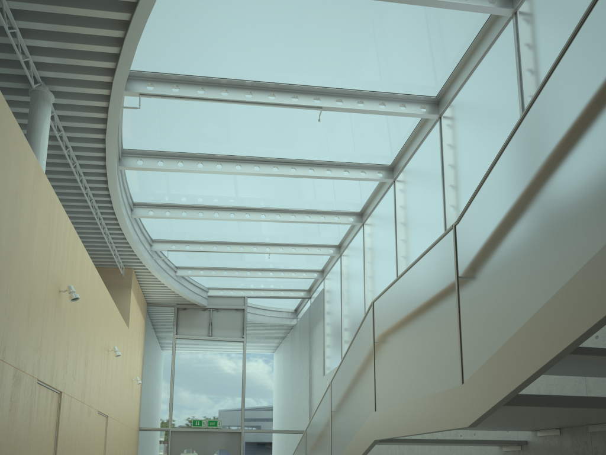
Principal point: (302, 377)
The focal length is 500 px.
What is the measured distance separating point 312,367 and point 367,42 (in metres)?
9.36

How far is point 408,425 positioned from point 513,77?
411 centimetres

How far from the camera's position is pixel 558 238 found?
7.10 feet

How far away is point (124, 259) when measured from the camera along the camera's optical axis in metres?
10.8

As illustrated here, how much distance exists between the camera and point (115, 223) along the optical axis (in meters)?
9.14

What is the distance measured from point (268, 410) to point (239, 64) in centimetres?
959

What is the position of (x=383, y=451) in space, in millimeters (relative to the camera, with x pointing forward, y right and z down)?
(8505, 1366, 1243)

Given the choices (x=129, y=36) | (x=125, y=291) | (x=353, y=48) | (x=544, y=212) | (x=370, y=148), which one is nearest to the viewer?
(x=544, y=212)

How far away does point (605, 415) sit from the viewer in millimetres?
3206

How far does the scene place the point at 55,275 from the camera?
5619 mm

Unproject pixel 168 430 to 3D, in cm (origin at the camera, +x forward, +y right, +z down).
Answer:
(1374, -366, 143)

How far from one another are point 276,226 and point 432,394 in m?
8.23

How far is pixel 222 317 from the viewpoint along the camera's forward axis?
48.0 ft

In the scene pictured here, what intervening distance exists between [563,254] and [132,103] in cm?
640

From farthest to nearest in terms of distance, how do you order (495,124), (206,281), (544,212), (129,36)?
(206,281), (495,124), (129,36), (544,212)

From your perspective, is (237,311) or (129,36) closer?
(129,36)

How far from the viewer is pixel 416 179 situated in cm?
765

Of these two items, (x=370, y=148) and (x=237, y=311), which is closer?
(x=370, y=148)

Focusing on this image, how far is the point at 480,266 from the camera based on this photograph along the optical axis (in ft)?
9.11

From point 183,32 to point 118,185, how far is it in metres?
2.84

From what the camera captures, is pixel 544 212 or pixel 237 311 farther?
pixel 237 311

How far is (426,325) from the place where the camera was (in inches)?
135

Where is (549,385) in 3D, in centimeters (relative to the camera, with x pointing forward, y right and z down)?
(448, 220, 6)
